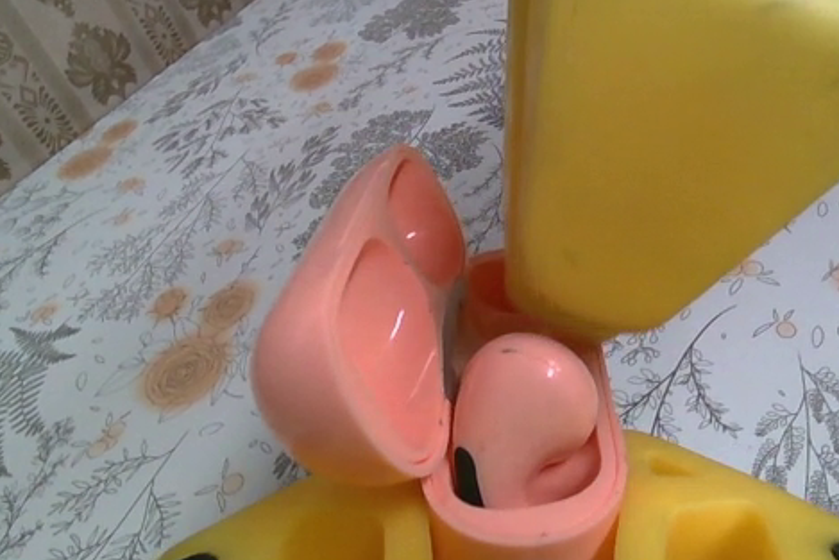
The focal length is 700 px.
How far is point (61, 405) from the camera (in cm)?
33.8
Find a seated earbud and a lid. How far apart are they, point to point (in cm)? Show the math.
Seated earbud: at (532, 421), depth ~ 6.8 cm
Lid: at (362, 322), depth ~ 6.8 cm
Offset across the image ~ 1.9 cm
Depth offset = 6.8 - 6.8 = 0.0 cm
Straight-line distance = sqrt(offset across the image**2 + depth offset**2) = sqrt(1.9**2 + 0.0**2) = 1.9 cm
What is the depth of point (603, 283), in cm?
6.6
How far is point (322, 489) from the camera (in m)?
0.072
